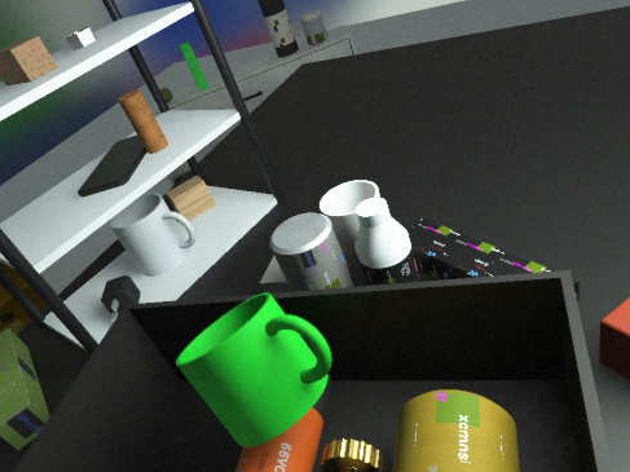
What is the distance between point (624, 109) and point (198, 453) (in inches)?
27.66

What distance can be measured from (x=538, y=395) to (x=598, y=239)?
208mm

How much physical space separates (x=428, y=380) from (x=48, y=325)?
56.6 cm

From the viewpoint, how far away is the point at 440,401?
0.35m

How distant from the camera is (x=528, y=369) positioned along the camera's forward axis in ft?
1.39

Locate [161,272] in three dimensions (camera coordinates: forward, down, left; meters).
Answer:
(0.738, 0.054, 0.227)

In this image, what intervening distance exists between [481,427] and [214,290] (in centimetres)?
43.6

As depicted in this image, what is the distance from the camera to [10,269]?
182.3cm

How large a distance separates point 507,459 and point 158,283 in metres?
0.54

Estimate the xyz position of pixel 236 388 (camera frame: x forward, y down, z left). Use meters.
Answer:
(0.343, 0.105, 0.054)

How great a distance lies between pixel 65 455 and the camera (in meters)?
0.41

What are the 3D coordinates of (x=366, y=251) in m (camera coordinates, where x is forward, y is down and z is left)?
(0.486, 0.015, -0.049)

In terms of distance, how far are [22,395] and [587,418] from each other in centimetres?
57.2

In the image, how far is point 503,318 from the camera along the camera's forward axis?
39.4 centimetres

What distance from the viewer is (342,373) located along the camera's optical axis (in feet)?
1.59

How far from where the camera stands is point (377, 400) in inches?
18.21

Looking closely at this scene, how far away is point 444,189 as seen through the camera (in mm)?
703

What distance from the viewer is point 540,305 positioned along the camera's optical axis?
1.240 feet
